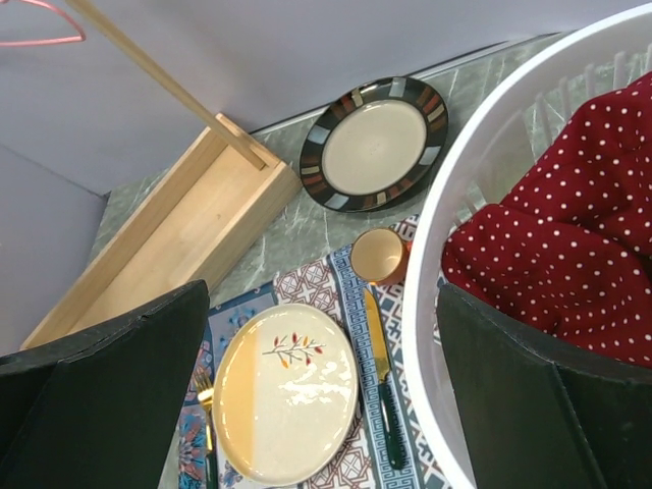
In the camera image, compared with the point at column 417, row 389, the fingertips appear higher.
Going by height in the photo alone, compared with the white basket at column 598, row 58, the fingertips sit lower.
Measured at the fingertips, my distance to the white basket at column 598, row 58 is 0.33 m.
